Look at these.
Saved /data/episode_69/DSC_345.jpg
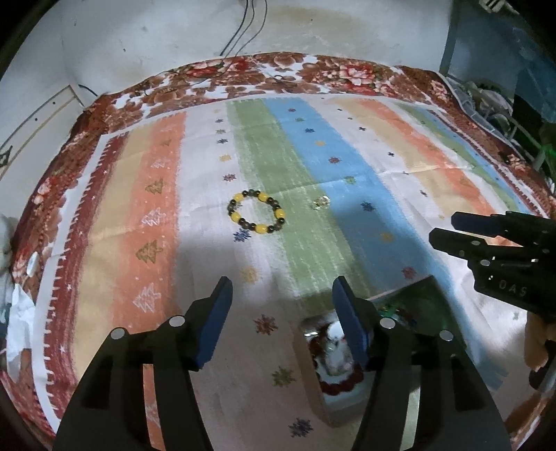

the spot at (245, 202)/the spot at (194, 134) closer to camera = the spot at (245, 202)
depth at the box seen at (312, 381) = 164 mm
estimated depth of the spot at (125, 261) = 236 mm
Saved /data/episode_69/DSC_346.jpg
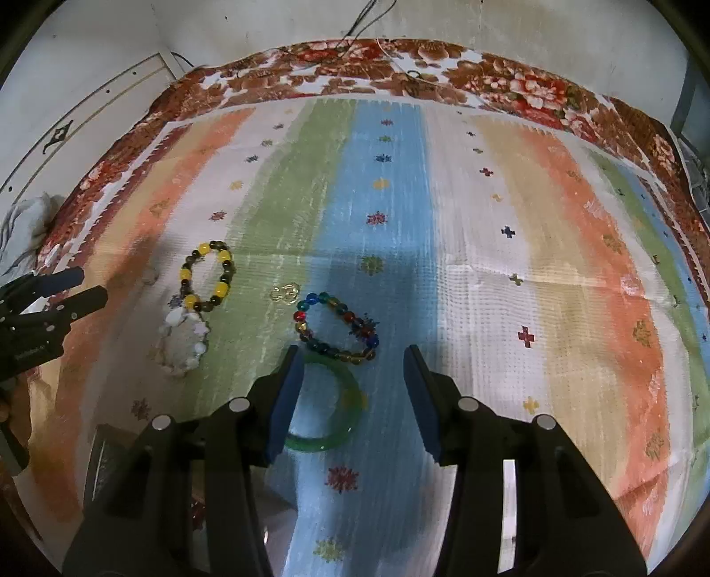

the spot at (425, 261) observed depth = 243 mm
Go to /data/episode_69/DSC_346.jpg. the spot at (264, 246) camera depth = 267 mm
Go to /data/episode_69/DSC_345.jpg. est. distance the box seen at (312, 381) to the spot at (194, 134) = 503 mm
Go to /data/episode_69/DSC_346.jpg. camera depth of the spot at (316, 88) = 512 mm
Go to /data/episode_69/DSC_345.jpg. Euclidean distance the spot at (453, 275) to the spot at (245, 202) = 329 mm
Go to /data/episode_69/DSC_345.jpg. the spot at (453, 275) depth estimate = 232 mm
